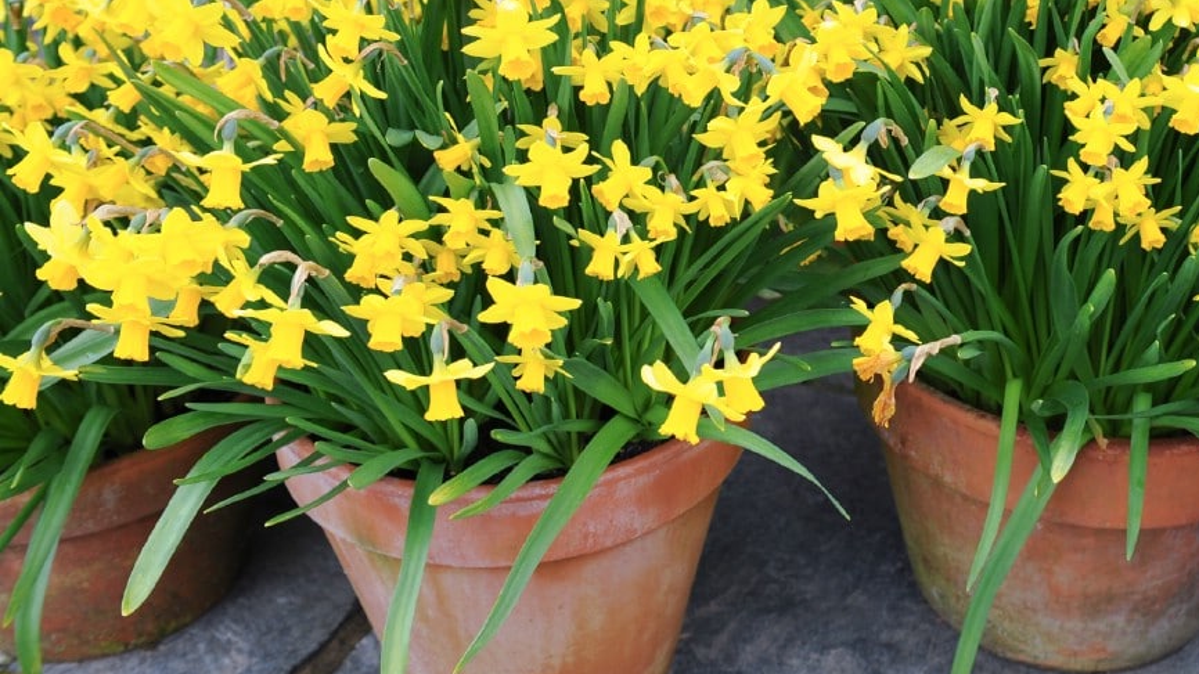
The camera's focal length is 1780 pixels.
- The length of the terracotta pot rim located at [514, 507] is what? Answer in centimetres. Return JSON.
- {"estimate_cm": 19.8}
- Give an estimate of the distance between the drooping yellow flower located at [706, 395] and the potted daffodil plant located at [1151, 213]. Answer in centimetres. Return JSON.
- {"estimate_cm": 24.2}
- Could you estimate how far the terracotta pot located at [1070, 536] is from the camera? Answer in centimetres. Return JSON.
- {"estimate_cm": 93.6}
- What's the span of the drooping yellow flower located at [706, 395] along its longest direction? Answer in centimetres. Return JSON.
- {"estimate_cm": 4.9}
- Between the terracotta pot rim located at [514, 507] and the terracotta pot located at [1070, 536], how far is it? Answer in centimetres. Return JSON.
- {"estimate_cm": 29.5}
